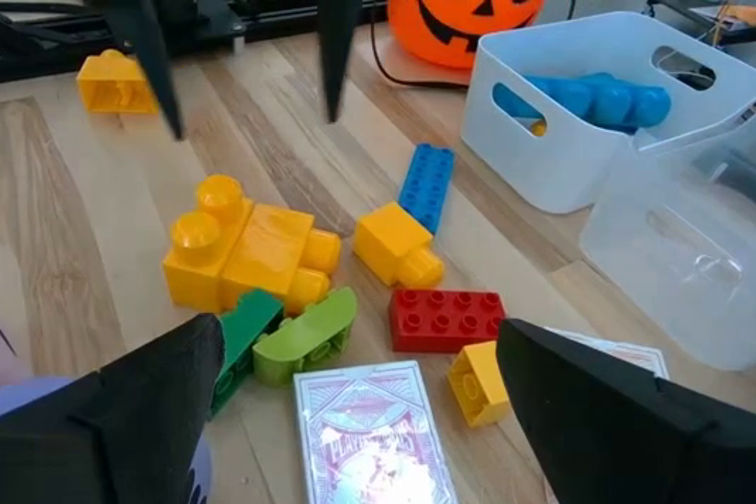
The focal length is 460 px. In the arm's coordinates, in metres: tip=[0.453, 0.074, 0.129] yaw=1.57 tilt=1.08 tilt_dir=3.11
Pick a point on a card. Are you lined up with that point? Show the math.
Card: at (375, 424)
Spot straight below the gripper: (328, 486)
Offset right in the image ≈ 0.024 m
Offset up in the image ≈ 0.028 m
Image right, in the arm's axes = (cos(yaw), sin(yaw)) = (cos(1.57), sin(1.57)) = (0.001, 1.000)
Image up, in the arm's axes = (-sin(yaw), cos(yaw)) = (-1.000, 0.001)
Move = offset right · image right + offset up · image up = 0.024 · (0.001, 1.000) + 0.028 · (-1.000, 0.001) = (-0.028, 0.024) m
New position = tip + move = (0.453, 0.074) + (-0.028, 0.024) = (0.425, 0.098) m
Distance to move = √((-0.028)² + 0.024²) = 0.037 m
Lined up (within 0.02 m)? 0.037 ≥ 0.02, so no
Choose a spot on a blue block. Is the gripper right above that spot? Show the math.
Blue block: at (426, 184)
Spot straight below the gripper: (328, 486)
Offset right in the image ≈ 0.078 m
Offset up in the image ≈ 0.212 m
Image right, in the arm's axes = (cos(yaw), sin(yaw)) = (cos(1.57), sin(1.57)) = (0.001, 1.000)
Image up, in the arm's axes = (-sin(yaw), cos(yaw)) = (-1.000, 0.001)
Move = offset right · image right + offset up · image up = 0.078 · (0.001, 1.000) + 0.212 · (-1.000, 0.001) = (-0.212, 0.078) m
New position = tip + move = (0.453, 0.074) + (-0.212, 0.078) = (0.241, 0.152) m
Distance to move = √((-0.212)² + 0.078²) = 0.226 m
Lined up (within 0.02 m)? 0.226 ≥ 0.02, so no
